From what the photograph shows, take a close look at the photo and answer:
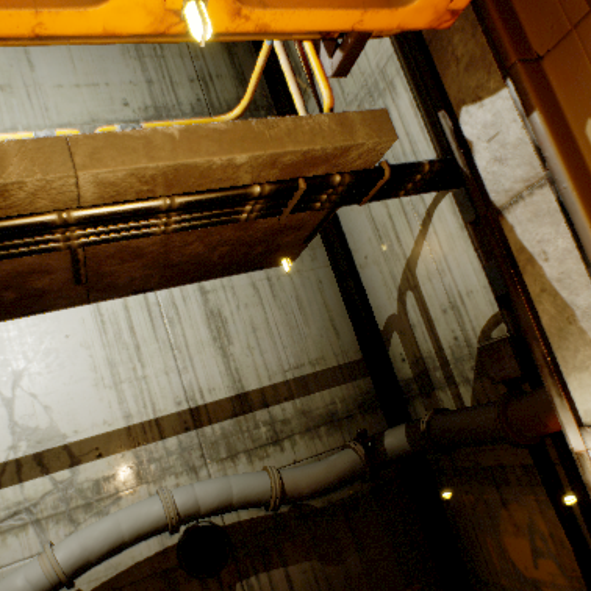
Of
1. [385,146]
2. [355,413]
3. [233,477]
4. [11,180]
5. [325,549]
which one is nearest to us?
[11,180]

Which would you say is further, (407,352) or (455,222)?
(407,352)

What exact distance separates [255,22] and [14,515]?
23.7 ft

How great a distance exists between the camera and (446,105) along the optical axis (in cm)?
339

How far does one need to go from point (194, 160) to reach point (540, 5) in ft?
6.15

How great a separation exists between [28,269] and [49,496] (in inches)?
196

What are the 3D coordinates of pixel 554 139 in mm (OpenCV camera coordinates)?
(1227, -721, 2589)

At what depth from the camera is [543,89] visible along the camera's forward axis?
8.81 feet

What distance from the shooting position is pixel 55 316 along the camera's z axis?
773 centimetres

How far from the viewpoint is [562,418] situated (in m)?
2.95

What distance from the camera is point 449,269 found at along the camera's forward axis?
24.2 ft

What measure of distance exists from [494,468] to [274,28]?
22.6 ft

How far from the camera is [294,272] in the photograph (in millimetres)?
9532

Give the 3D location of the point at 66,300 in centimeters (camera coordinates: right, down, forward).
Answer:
(-189, 6, 403)

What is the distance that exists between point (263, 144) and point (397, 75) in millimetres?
5390

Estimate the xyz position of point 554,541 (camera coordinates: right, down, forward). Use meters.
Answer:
(3.39, 3.27, 6.45)

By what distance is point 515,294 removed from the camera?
3.12m

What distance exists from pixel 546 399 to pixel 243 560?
16.6 ft

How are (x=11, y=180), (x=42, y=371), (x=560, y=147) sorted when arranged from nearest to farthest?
1. (x=11, y=180)
2. (x=560, y=147)
3. (x=42, y=371)

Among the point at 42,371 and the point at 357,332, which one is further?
the point at 357,332

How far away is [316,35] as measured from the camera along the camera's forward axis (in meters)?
2.70

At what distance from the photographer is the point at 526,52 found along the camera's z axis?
9.04 ft

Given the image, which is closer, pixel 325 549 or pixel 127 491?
pixel 127 491
